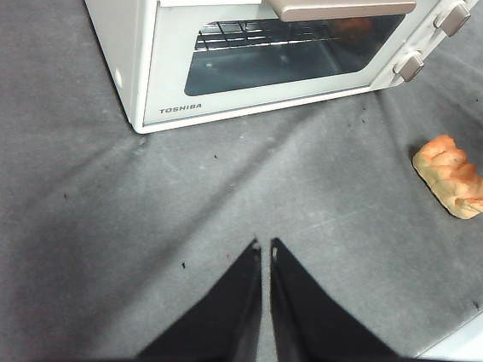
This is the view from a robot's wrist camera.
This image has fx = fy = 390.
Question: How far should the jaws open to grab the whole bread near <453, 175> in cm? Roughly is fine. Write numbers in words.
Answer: Six centimetres.

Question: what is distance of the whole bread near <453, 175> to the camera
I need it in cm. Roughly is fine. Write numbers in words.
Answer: Forty-six centimetres.

